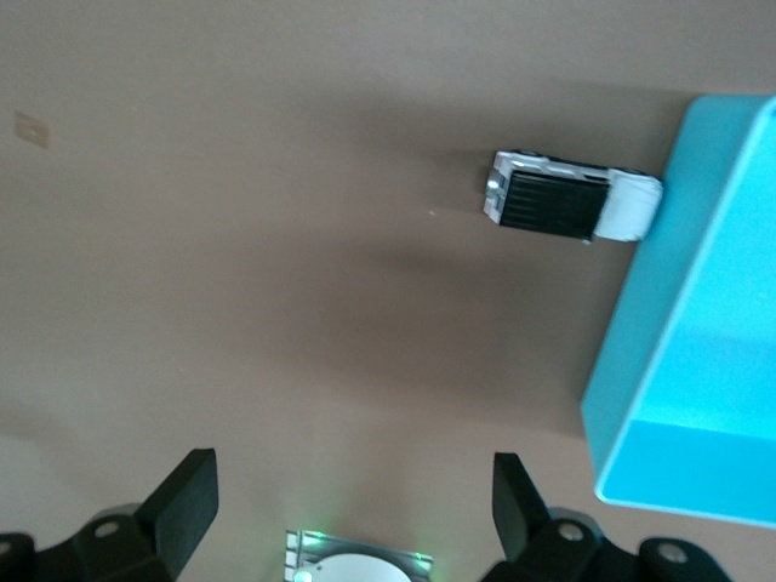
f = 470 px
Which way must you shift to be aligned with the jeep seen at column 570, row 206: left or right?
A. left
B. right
B.
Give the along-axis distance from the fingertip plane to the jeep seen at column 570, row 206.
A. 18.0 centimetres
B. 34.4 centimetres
A.
